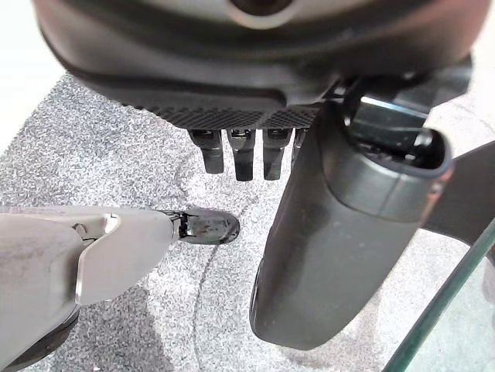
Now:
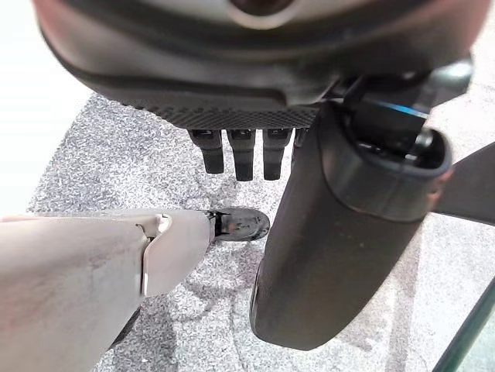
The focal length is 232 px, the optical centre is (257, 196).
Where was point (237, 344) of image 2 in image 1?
[198, 352]
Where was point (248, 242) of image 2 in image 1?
[216, 246]
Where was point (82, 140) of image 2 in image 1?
[42, 130]
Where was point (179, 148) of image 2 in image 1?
[148, 144]
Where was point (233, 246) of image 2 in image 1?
[200, 250]
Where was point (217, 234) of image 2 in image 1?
[182, 236]
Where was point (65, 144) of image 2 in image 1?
[23, 133]
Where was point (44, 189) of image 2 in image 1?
out of view
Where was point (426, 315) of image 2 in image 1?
[390, 324]
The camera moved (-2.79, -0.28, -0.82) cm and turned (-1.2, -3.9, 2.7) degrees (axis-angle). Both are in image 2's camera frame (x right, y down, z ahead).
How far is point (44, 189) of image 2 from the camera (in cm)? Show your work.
In image 1: out of view, so can't triangulate
Estimated depth ≈ 45.0 cm
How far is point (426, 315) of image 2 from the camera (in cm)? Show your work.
In image 1: (390, 324)
Lens distortion: small
Without the rotation = (390, 324) rotated by (1.2, 3.9, -2.7) degrees = (416, 316)
Parallax in x = 416 - 426 = -10 px
Pixels from centre = 416 - 257 = 159 px
Depth = (focal length * move right - pixels from centre * move ahead) / parallax = (232 * (-2.79) - 159 * (-0.82)) / (-10) = (-647.28 - (-130.38)) / (-10) = -516.9 / (-10) = 51.7 cm
